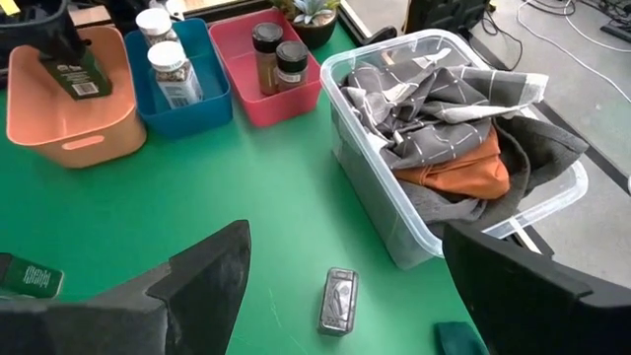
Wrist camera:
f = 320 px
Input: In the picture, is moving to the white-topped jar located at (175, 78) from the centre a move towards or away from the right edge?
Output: away from
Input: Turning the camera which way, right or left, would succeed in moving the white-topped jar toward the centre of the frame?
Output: left
